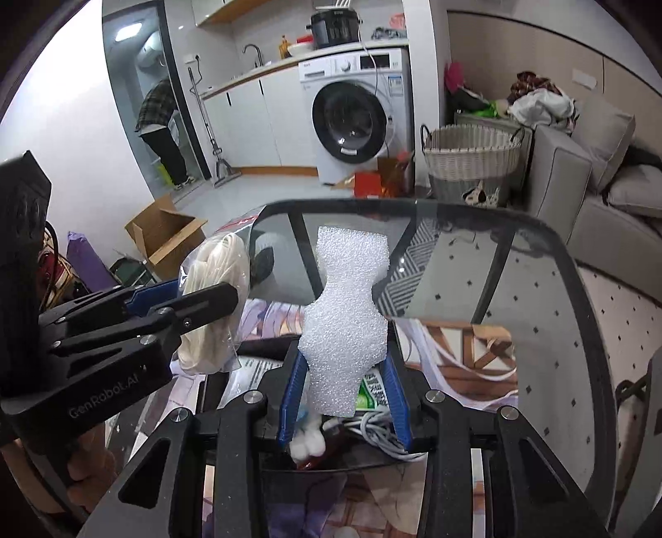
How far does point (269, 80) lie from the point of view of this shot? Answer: Around 119.2cm.
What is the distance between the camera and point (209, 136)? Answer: Around 174.2cm.
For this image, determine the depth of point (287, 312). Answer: Around 32.9cm.
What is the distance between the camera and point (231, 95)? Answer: Around 139.5cm.
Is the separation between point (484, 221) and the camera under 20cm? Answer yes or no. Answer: No.
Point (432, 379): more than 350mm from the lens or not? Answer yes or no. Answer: No.
